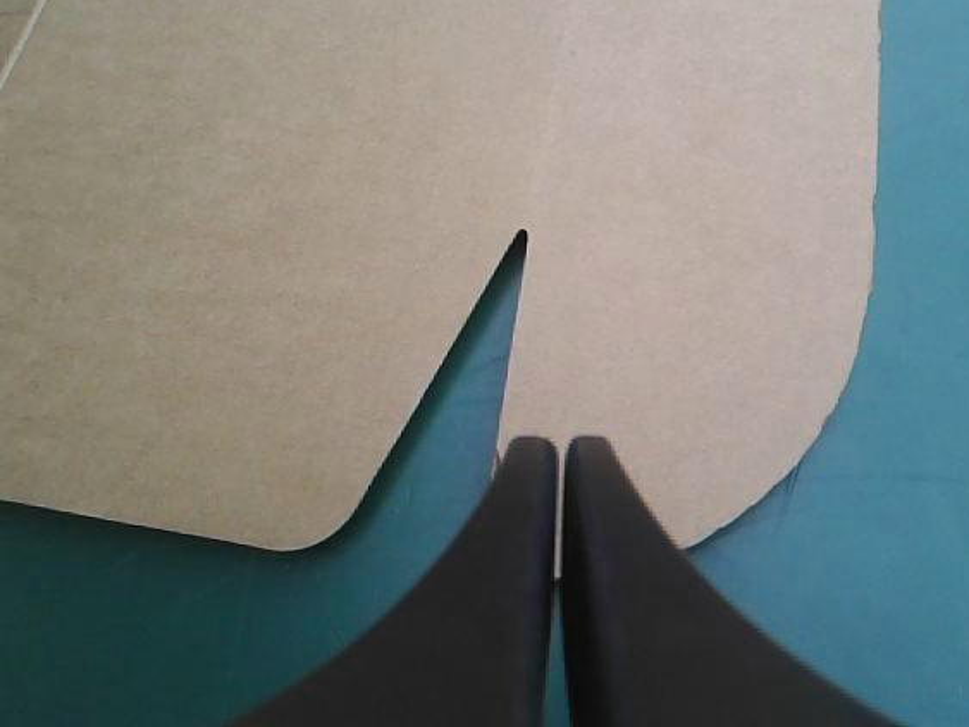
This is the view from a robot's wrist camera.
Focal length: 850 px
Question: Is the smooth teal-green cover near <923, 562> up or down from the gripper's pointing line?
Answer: down

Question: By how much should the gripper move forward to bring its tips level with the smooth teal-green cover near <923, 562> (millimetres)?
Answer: 69

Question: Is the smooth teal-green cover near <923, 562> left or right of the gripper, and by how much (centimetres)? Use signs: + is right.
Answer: +9.0

